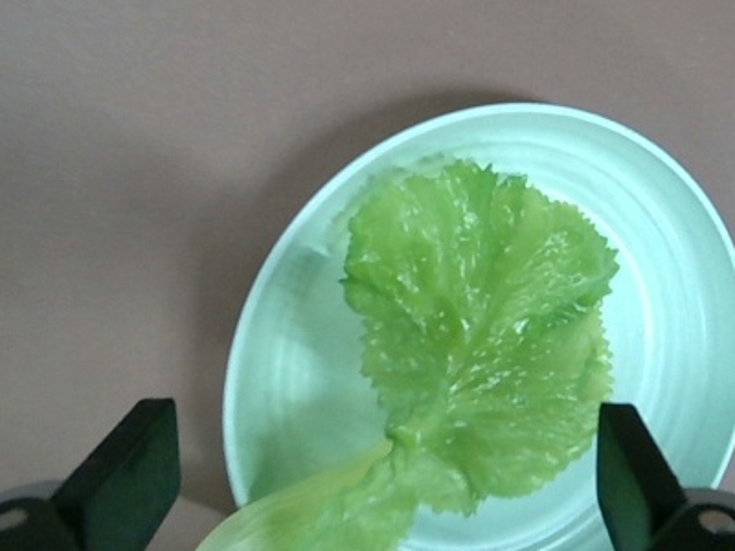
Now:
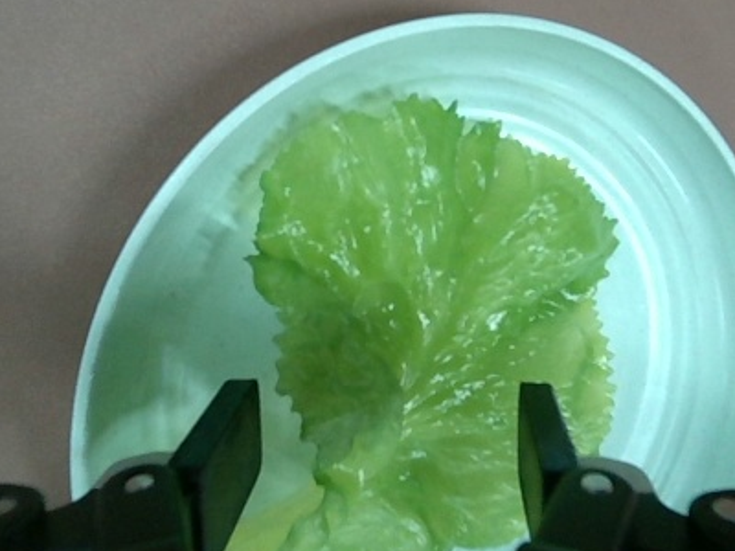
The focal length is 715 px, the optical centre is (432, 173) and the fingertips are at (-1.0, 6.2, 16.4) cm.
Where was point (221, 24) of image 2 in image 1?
[320, 108]
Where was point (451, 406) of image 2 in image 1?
[485, 389]
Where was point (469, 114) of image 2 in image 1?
[502, 170]
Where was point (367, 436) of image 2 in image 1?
[423, 408]
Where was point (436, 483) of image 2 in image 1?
[473, 446]
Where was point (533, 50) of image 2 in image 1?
[552, 125]
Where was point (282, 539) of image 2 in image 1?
[363, 475]
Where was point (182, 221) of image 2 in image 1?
[294, 254]
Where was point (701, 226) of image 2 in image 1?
[687, 255]
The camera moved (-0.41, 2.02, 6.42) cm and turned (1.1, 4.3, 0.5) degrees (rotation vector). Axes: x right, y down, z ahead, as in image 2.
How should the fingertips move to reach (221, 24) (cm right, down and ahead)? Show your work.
In image 1: (320, 108)
Lens distortion: small
With the camera's turn undone = (320, 108) rotated by (-1.1, -4.3, -0.5) degrees = (264, 122)
Shift in y = 122 - 24 = 98 px
Pixels from centre = 122 - 173 = -51 px
Depth = (focal length · move down - pixels from centre · move ahead) / shift = (715 · 2.02 - (-51) · 6.42) / 98 = (1444.3 - (-327.42)) / 98 = 1771.72 / 98 = 18.1 cm
Right of the camera = (x - centre x) · depth / focal length = (221 - 432) · 18.1 / 715 = -5.3 cm
Down from the camera = (y - centre y) · depth / focal length = (24 - 173) · 18.1 / 715 = -3.8 cm
Offset = (right, down, depth) - fingertips = (-5.3, -3.8, 18.1) - (-1.0, 6.2, 16.4) = (-4.3, -10.0, 1.7) cm
Between the fingers? no
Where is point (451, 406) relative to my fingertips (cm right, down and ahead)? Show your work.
In image 1: (485, 389)
Lens distortion: small
With the camera's turn undone = (485, 389) rotated by (-1.1, -4.3, -0.5) degrees = (433, 403)
Shift in x = 433 - 451 = -18 px
Pixels from centre = 433 - 432 = 1 px
Depth = (focal length · move right - pixels from centre · move ahead) / shift = (715 · (-0.41) - 1 · 6.42) / (-18) = (-293.15 - 6.42) / (-18) = -299.57 / (-18) = 16.6 cm
Right of the camera = (x - centre x) · depth / focal length = (451 - 432) · 16.6 / 715 = 0.4 cm
Down from the camera = (y - centre y) · depth / focal length = (406 - 173) · 16.6 / 715 = 5.4 cm
Offset = (right, down, depth) - fingertips = (0.4, 5.4, 16.6) - (-1.0, 6.2, 16.4) = (1.4, -0.8, 0.2) cm
Between the fingers? yes
